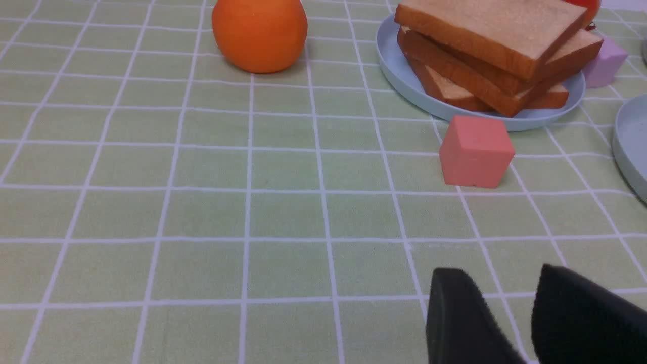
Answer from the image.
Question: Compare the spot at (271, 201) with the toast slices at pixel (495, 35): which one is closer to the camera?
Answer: The spot at (271, 201).

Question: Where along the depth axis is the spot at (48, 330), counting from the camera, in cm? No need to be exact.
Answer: 21 cm.

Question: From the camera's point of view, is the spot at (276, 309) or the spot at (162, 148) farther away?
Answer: The spot at (162, 148).

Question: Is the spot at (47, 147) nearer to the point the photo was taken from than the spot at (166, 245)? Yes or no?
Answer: No.

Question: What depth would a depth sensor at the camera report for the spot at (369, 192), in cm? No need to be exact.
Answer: 30 cm.

